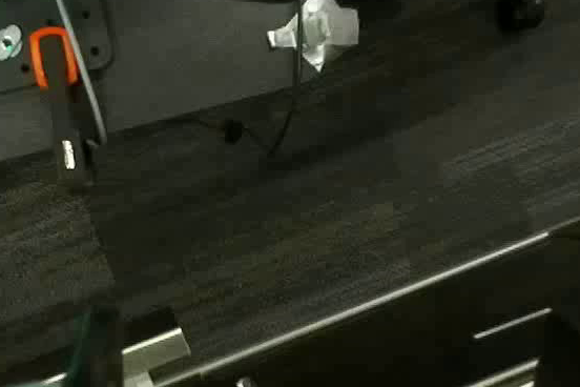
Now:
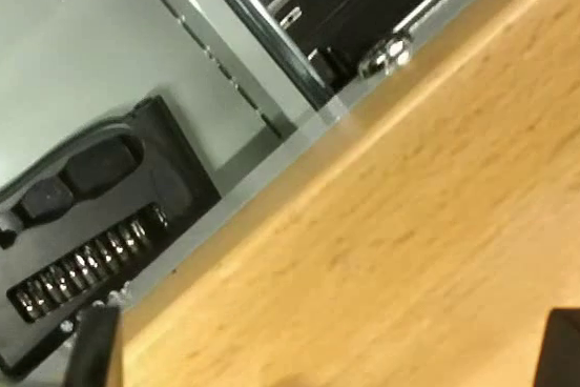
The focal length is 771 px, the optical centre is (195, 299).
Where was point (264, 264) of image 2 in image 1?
out of view
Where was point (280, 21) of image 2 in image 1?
out of view
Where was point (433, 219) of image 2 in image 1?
out of view
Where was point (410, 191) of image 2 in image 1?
out of view
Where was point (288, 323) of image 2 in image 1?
out of view
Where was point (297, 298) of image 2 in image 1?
out of view
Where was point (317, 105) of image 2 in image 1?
out of view
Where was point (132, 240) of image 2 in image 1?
out of view
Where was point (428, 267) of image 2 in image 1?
out of view
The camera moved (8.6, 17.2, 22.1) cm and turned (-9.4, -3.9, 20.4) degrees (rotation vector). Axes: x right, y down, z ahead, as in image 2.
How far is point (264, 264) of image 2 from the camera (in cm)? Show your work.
In image 1: out of view, so can't triangulate
Estimated depth ≈ 22.0 cm
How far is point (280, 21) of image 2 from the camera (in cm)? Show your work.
In image 1: out of view, so can't triangulate
Estimated depth ≈ 33.9 cm
